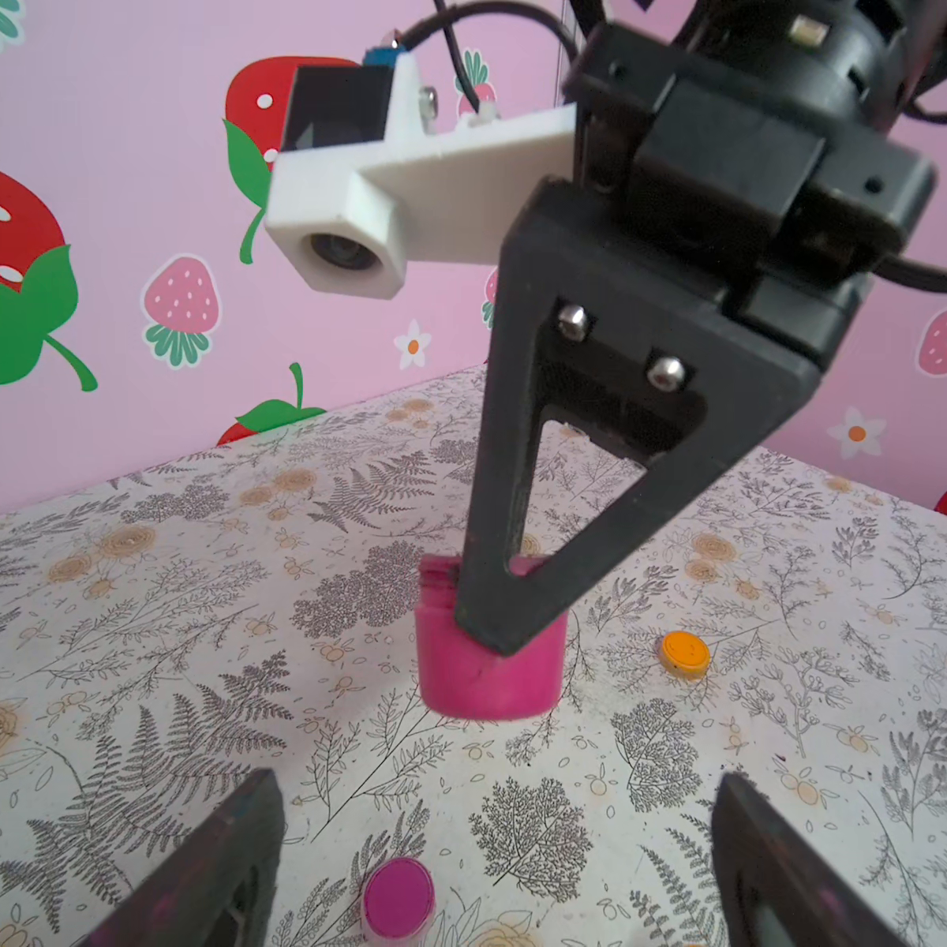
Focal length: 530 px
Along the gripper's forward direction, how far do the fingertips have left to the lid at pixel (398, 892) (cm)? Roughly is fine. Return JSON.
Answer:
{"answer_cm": 7}
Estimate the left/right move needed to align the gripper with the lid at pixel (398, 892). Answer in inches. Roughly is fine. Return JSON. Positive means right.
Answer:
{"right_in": -2}
